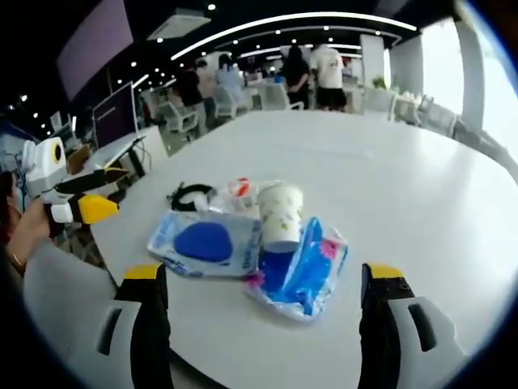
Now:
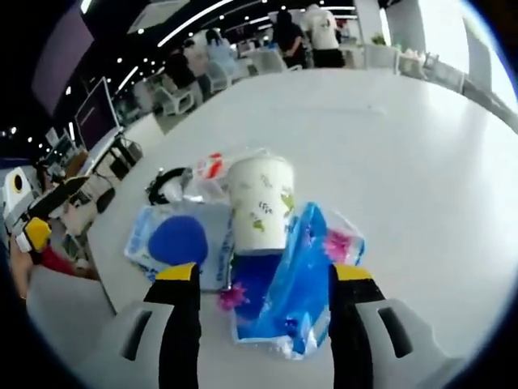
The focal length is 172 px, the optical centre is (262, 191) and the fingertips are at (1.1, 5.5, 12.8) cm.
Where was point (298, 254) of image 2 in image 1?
[305, 249]
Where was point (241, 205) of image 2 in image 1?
[272, 213]
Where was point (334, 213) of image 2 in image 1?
[329, 226]
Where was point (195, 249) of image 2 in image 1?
[221, 247]
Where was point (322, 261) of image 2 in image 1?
[318, 258]
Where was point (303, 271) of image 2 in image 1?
[307, 263]
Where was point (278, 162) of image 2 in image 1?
[295, 190]
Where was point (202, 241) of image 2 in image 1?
[227, 241]
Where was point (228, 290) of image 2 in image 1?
[254, 274]
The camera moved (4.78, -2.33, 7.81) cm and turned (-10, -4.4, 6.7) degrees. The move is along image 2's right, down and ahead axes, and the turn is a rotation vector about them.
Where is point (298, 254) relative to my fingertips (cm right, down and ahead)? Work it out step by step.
Match in image 1: (305, 249)
Lens distortion: small
With the camera's turn undone = (305, 249) rotated by (10, 4.4, -6.7) degrees = (322, 212)
Disparity in y = 212 - 254 = -42 px
Pixels from centre = 212 - 191 = 21 px
Depth = (focal length × move down - pixels from centre × move ahead) / disparity = (172 × (-2.33) - 21 × 7.81) / (-42) = (-400.76 - 164.01) / (-42) = -564.77 / (-42) = 13.4 cm
Right of the camera ≈ 3.0 cm
Down from the camera ≈ 5.2 cm
Offset = (right, down, depth) - fingertips = (3.0, 5.2, 13.4) - (1.1, 5.5, 12.8) = (1.9, -0.3, 0.6) cm
Between the fingers? maybe
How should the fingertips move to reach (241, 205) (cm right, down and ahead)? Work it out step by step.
Match in image 1: (272, 213)
Lens distortion: small
With the camera's turn undone = (272, 213) rotated by (10, 4.4, -6.7) degrees = (286, 181)
Disparity in x = 286 - 241 = 45 px
Pixels from centre = 286 - 262 = 24 px
Depth = (focal length × move right - pixels from centre × move ahead) / disparity = (172 × 4.78 - 24 × 7.81) / 45 = (822.16 - 187.44) / 45 = 634.72 / 45 = 14.1 cm
Right of the camera = (x - centre x) × depth / focal length = (241 - 262) × 14.1 / 172 = -1.7 cm
Down from the camera = (y - centre y) × depth / focal length = (205 - 191) × 14.1 / 172 = 1.1 cm
Offset = (right, down, depth) - fingertips = (-1.7, 1.1, 14.1) - (1.1, 5.5, 12.8) = (-2.8, -4.4, 1.3) cm
Between the fingers? no
